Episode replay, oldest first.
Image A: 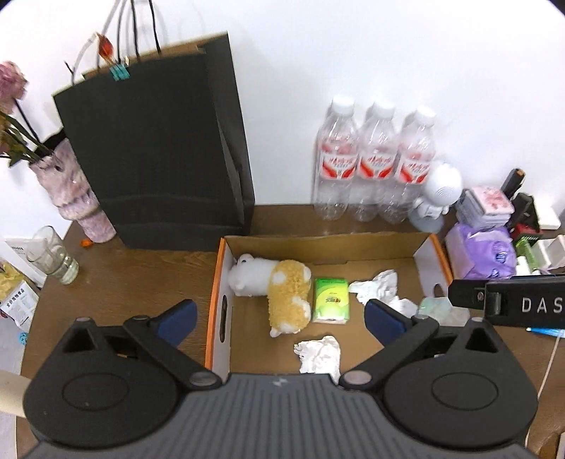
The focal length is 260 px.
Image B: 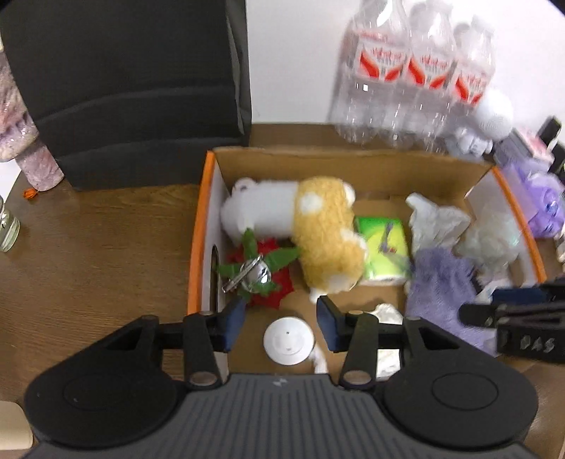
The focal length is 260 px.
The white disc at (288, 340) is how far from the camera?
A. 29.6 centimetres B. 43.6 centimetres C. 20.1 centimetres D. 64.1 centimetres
C.
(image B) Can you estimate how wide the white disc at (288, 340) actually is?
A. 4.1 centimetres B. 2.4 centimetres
A.
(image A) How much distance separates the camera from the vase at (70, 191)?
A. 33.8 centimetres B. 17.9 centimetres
A.
